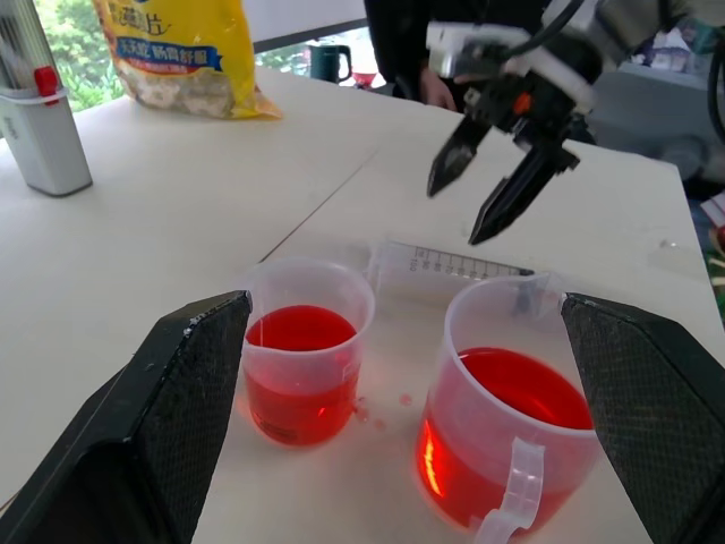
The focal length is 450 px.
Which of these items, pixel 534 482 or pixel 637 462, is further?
pixel 534 482

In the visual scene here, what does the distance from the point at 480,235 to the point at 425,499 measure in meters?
0.16

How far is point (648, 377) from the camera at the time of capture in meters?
0.07

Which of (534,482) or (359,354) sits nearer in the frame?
(534,482)

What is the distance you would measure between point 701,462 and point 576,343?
34 mm

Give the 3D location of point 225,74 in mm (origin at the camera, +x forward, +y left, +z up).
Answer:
(565, 169, 257)

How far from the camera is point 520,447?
169 millimetres

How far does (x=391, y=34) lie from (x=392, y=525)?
103.7 cm

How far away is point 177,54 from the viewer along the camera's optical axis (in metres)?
0.54

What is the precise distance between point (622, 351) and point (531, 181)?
0.22m

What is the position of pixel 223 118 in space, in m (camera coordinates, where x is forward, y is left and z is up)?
(0.605, 0.184, 0.214)

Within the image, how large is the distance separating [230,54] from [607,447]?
60.4 centimetres

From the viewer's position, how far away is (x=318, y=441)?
0.26 metres

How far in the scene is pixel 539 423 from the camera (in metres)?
0.16

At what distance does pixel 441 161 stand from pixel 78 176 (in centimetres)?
35.4

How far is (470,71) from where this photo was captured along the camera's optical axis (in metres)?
0.28

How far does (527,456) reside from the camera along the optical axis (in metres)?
0.17

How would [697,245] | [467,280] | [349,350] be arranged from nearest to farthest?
[349,350] < [467,280] < [697,245]

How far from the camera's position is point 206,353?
7.6 cm

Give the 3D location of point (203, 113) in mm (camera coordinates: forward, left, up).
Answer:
(596, 209, 217)

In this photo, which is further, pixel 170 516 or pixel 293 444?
pixel 293 444

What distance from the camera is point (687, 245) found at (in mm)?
472

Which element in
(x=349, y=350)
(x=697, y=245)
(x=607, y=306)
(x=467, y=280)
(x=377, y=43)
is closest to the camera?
(x=607, y=306)
